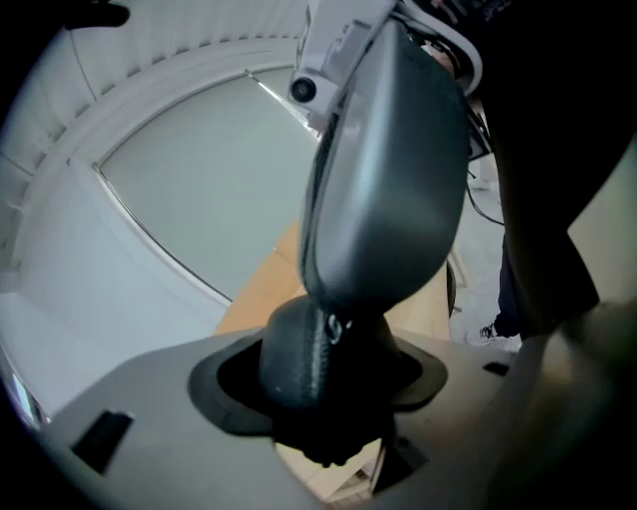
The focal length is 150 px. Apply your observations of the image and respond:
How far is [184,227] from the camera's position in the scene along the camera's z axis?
30.37 inches

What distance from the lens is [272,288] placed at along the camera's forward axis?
805 millimetres

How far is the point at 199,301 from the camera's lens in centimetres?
63.0

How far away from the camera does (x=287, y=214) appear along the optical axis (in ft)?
3.780

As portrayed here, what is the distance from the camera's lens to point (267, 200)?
107.5cm

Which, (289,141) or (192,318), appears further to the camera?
(289,141)

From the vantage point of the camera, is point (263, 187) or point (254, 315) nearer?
point (254, 315)

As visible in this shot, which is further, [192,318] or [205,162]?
[205,162]

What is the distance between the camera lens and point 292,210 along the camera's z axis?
1177 millimetres

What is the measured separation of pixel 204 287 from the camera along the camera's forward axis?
0.784m

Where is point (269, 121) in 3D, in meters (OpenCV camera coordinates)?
(-0.475, -1.264, 1.112)

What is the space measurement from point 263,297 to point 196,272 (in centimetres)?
49.0

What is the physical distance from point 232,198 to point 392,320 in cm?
115.0

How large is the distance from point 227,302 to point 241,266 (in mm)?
253

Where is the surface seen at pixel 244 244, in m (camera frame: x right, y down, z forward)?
(-0.517, -0.061, 0.972)

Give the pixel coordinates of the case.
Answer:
[389,180]

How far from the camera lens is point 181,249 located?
2.480ft

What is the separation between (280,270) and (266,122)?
138.8 cm
